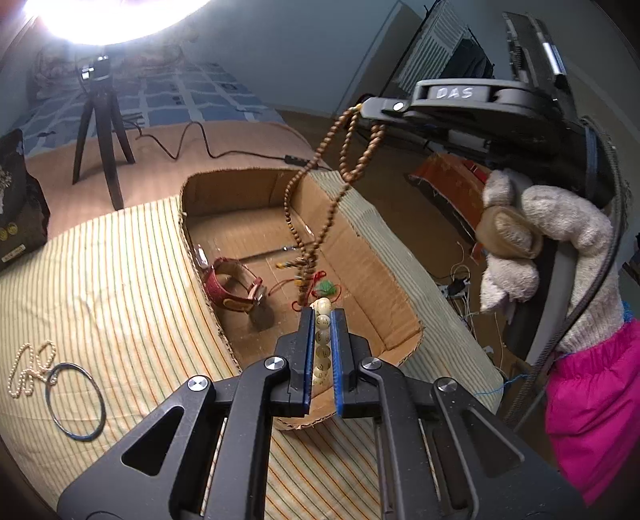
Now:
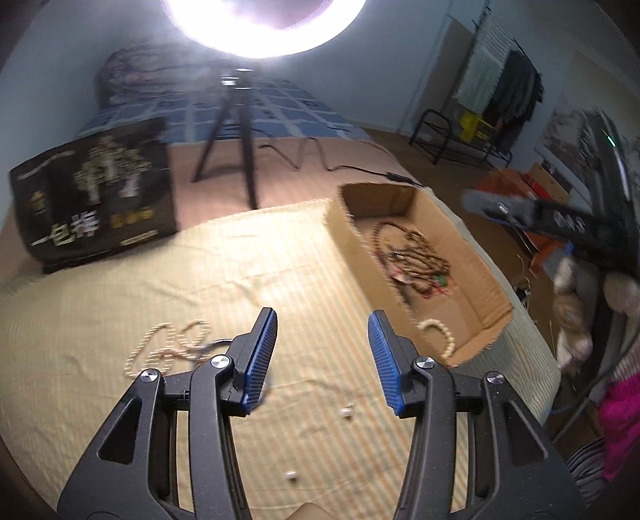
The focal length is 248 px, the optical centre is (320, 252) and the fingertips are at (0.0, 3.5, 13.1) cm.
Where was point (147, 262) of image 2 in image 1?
[19, 278]
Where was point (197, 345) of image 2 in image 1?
[47, 367]
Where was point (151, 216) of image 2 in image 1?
[16, 231]
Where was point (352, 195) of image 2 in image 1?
[209, 186]
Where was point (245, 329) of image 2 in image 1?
[83, 351]
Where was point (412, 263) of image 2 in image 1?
[288, 268]
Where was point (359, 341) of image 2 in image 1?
[195, 369]
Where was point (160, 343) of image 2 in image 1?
[25, 364]
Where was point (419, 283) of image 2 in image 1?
[294, 293]
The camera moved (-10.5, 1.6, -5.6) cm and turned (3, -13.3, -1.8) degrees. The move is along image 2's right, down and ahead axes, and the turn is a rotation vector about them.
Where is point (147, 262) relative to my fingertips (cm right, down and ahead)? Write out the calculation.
Same point in image 1: (19, 278)
Lens distortion: too large to triangulate
Depth ≈ 23.7 cm
Right of the camera ≈ -20.2 cm
Down from the camera ≈ 1.1 cm
From the fingertips = (right, down, depth) - fingertips = (-20.2, 1.1, 23.7) - (0.0, 3.5, 13.1) = (-20.2, -2.4, 10.6) cm
Would closing now pinch that exact spot? no
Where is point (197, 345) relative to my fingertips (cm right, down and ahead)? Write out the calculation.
Same point in image 1: (47, 367)
Lens distortion: too large to triangulate
Depth ≈ 19.8 cm
Right of the camera ≈ -11.5 cm
Down from the camera ≈ 8.6 cm
From the fingertips = (right, down, depth) - fingertips = (-11.5, 8.6, 19.8) - (0.0, 3.5, 13.1) = (-11.5, 5.1, 6.7) cm
Would closing now pinch that exact spot? no
